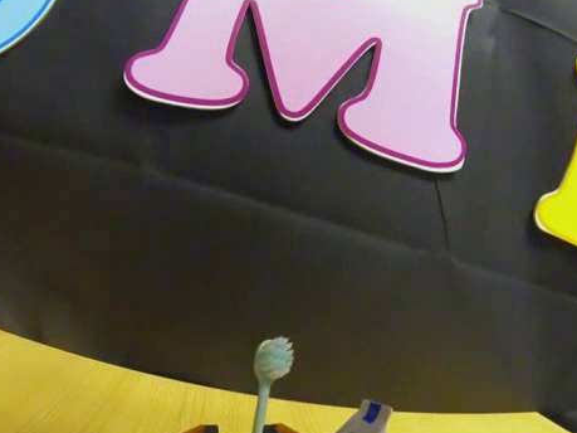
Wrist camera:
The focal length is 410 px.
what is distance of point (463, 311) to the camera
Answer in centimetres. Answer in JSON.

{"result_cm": 44.0}

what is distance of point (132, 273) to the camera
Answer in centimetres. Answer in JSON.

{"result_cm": 38.9}

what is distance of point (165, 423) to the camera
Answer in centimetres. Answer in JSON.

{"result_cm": 32.1}

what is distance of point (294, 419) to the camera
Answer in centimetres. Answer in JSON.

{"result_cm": 38.7}

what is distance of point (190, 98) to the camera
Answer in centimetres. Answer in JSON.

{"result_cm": 36.9}

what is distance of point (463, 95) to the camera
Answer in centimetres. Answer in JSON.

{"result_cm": 41.3}

